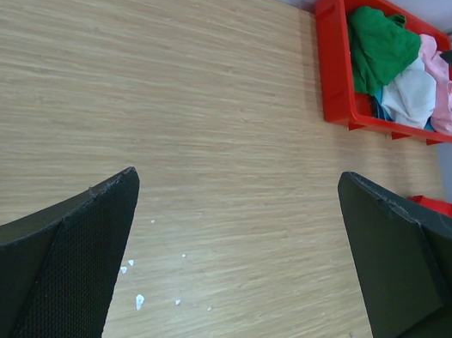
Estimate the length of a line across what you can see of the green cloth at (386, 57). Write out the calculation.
Actual span ≈ 14.9 cm
Endpoints: (381, 11), (389, 83)
Span in pixels = √((389 - 381)² + (83 - 11)²) = 72 px
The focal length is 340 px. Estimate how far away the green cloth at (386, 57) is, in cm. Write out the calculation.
Distance = focal length × actual span / span in pixels = 340 × 14.9 / 72 = 70.4 cm
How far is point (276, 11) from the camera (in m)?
0.624
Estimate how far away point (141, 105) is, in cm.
43.5
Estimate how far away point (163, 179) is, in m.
0.430
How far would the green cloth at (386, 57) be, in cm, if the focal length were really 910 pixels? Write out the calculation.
Distance = focal length × actual span / span in pixels = 910 × 14.9 / 72 = 188.3 cm
